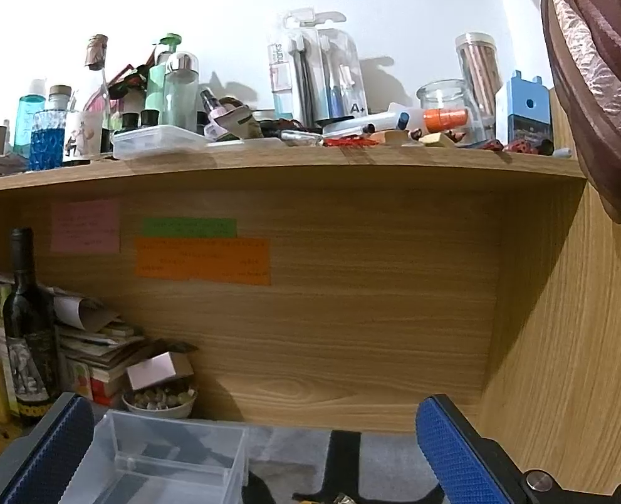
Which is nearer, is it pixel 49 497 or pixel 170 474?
pixel 49 497

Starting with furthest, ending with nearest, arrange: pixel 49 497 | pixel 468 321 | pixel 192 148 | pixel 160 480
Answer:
1. pixel 468 321
2. pixel 160 480
3. pixel 192 148
4. pixel 49 497

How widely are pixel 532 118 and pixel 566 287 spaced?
0.16 meters

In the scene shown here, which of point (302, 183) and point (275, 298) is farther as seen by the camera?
point (275, 298)

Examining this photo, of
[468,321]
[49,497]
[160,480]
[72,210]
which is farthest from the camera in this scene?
[72,210]

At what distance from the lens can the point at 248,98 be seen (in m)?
0.53

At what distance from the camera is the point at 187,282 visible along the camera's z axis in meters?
0.54

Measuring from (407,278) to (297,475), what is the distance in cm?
28.3

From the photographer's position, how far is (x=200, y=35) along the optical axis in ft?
1.72

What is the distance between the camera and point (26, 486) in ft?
0.17

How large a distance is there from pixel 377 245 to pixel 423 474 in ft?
0.96

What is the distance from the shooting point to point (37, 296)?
39.0cm

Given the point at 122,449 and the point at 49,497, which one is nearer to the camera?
the point at 49,497

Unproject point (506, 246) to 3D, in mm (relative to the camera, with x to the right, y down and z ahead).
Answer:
(256, -12, 458)

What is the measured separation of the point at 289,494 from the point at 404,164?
0.34 metres

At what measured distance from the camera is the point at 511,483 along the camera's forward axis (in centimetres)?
6.5

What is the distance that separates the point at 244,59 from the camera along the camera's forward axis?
0.52 metres

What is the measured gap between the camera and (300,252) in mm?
517

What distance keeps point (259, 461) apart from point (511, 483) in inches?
16.27

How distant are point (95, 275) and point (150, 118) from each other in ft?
0.97

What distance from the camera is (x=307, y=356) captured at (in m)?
0.53

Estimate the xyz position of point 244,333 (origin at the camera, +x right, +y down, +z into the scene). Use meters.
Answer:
(-0.092, 0.115, 0.533)

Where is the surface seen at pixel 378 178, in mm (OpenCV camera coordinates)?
(67, -72, 371)
